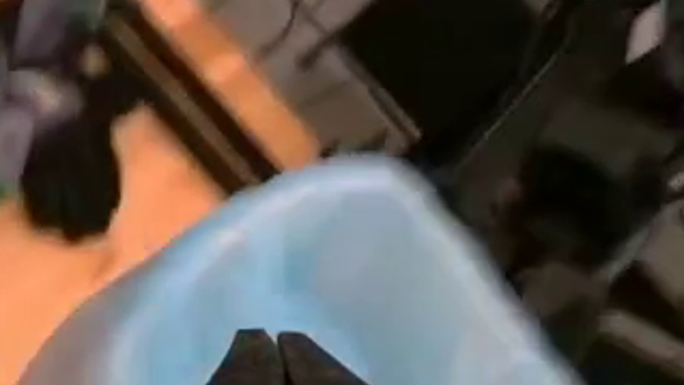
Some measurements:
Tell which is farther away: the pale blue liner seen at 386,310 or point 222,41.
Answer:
point 222,41
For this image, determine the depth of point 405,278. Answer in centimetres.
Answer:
27.3
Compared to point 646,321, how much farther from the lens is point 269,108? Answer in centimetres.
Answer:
42.8
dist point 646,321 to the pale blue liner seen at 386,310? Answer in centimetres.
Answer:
14.3
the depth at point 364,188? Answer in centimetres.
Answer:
26.1
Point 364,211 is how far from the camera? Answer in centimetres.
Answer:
26.2
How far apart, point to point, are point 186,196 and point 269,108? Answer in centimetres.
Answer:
19.6
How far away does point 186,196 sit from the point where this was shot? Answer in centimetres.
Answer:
61.2
